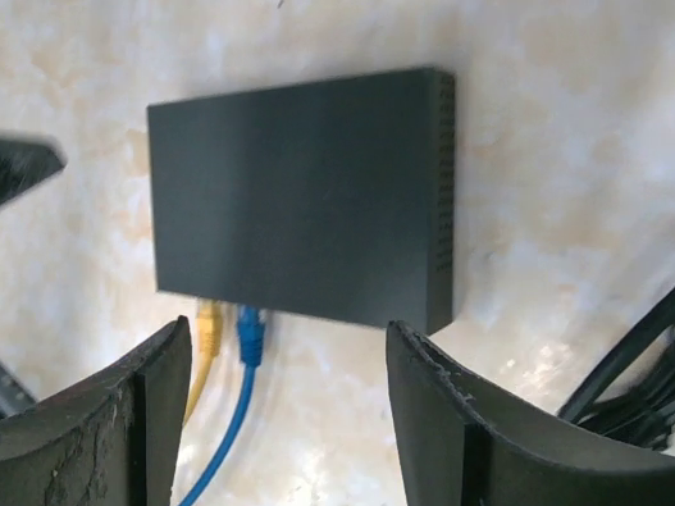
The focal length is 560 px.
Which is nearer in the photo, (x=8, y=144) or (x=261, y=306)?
(x=8, y=144)

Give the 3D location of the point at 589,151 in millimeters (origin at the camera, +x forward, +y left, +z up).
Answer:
(195, -86, 35)

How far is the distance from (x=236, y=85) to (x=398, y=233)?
12.8 cm

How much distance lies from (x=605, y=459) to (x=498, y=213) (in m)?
0.159

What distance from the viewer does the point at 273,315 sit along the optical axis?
0.285m

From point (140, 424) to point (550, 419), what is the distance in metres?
0.068

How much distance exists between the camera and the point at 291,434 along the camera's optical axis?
0.289m

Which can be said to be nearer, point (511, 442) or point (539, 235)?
point (511, 442)

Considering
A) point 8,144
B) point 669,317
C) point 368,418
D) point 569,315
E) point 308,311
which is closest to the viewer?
point 8,144

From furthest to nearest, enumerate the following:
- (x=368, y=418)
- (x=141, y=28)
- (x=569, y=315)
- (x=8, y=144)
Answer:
(x=141, y=28) > (x=368, y=418) > (x=569, y=315) > (x=8, y=144)

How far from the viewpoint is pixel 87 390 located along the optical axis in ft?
0.304

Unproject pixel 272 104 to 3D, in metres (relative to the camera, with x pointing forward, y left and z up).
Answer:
(0.237, 0.028, 0.064)

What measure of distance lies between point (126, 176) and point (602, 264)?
0.888 feet

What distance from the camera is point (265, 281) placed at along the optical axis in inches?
9.90

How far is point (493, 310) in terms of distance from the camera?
0.726 ft

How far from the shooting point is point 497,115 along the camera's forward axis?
0.692 feet

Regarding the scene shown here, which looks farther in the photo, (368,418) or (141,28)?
(141,28)

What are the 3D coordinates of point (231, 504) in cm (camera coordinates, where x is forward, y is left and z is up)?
(32.3, 6.3, -14.9)

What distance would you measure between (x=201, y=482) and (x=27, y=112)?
0.294m

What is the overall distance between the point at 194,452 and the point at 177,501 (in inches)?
1.70

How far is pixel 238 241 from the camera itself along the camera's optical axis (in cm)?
25.8

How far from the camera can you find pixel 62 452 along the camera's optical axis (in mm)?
65

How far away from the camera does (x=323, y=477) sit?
0.281 metres
